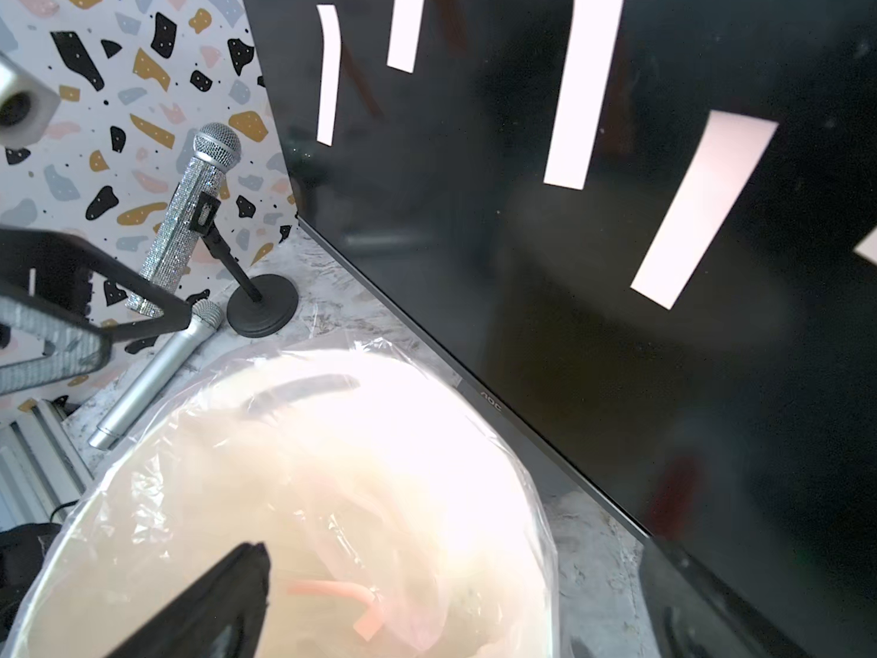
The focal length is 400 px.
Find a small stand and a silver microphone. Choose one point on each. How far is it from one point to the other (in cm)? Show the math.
Small stand: at (263, 301), depth: about 65.2 cm
Silver microphone: at (181, 348), depth: about 60.9 cm
Gap in the image plane: about 12.8 cm
Depth gap = 65.2 - 60.9 = 4.3 cm
Total distance = sqrt(gap in the image plane^2 + depth gap^2) = sqrt(12.8^2 + 4.3^2) = 13.5 cm
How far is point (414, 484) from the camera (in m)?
0.333
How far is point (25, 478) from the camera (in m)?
0.543
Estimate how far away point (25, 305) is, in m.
0.176
